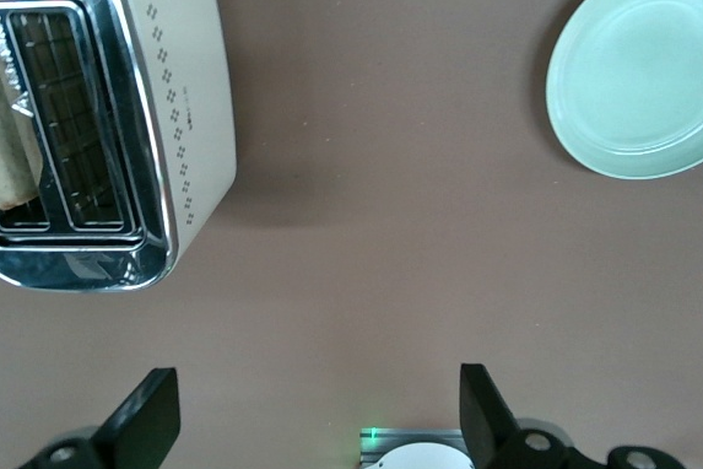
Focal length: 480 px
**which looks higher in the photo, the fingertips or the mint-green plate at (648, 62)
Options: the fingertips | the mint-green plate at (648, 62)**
the mint-green plate at (648, 62)

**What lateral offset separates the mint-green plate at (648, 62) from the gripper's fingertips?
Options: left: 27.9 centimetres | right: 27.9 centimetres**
right: 27.9 centimetres

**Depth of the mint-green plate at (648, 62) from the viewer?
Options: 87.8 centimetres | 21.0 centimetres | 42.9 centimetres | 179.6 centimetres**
42.9 centimetres

